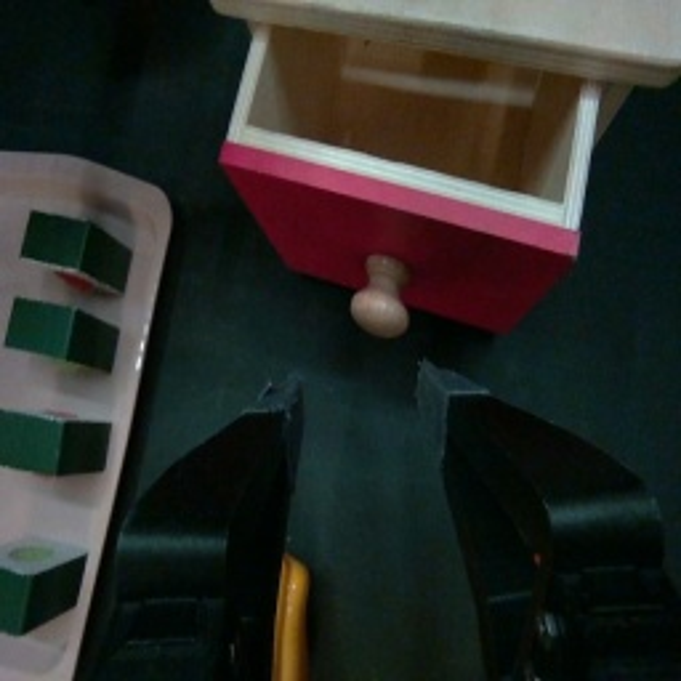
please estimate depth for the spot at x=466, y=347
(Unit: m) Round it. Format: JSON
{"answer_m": 0.22}
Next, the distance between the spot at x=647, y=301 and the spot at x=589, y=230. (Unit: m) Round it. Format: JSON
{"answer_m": 0.04}
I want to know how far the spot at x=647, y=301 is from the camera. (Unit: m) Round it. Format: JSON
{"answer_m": 0.20}
